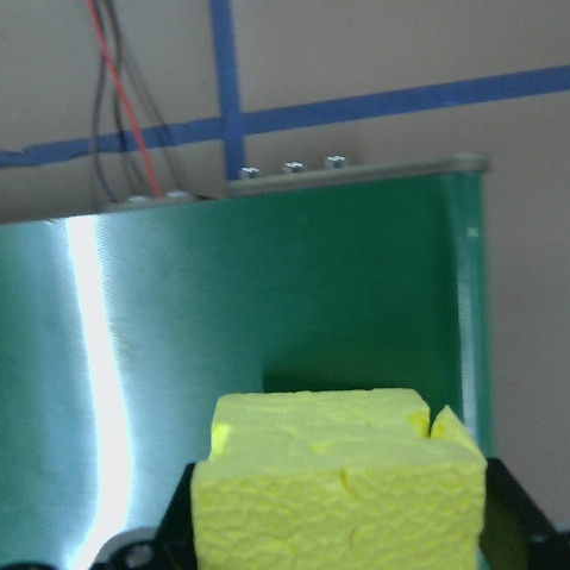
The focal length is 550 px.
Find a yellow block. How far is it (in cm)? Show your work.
Location: (314, 480)
Edges: (193, 479), (483, 479)
Span in the image = 483 - 193 = 290 px
Actual span: about 6.8 cm
Depth = focal length * actual span / span in the image = 550 * 6.8 / 290 = 12.9 cm
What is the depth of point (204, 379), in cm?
18.6
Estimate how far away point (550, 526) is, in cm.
11.5
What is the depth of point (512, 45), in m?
0.221
